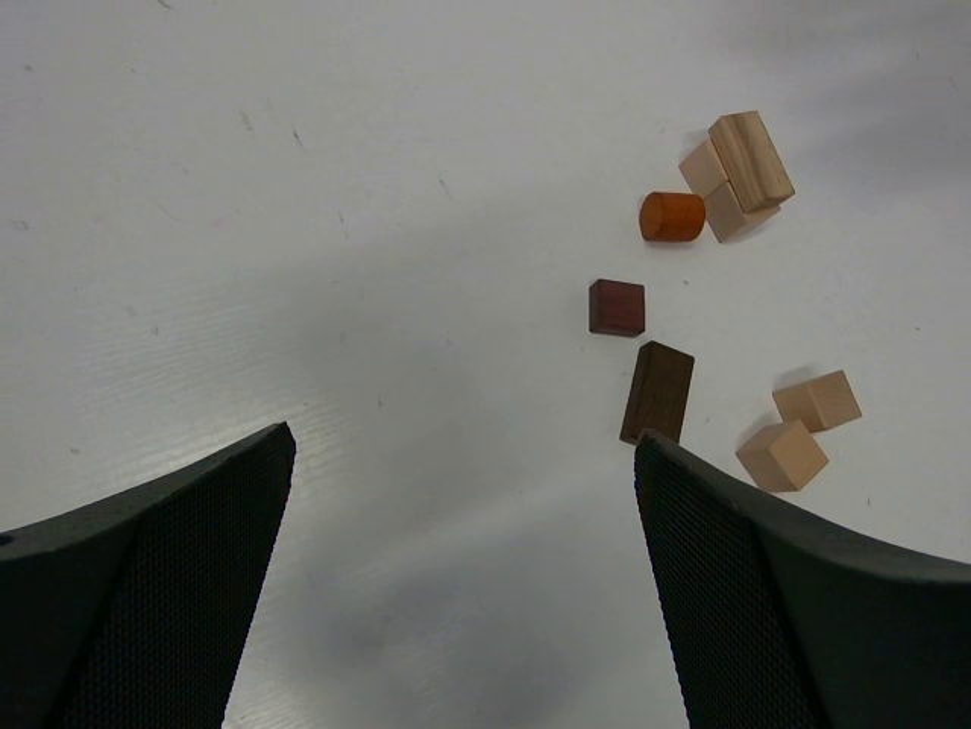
Going from the dark red cube at x=615, y=299 to the dark block at x=662, y=372, what are the camera-frame left/right, up/down and forward/back distances?
Answer: right 1.0 inches, down 1.6 inches and back 0.1 inches
So, is the orange cylinder currently left of my fingers? True or false?
Answer: false
Which vertical direction in the frame gets the dark block at x=662, y=372 over to the orange cylinder?
Answer: up
Would advancing the gripper 3 inches along its pointing direction leave the fingertips short of the point level with the orange cylinder? True or false?
Answer: true
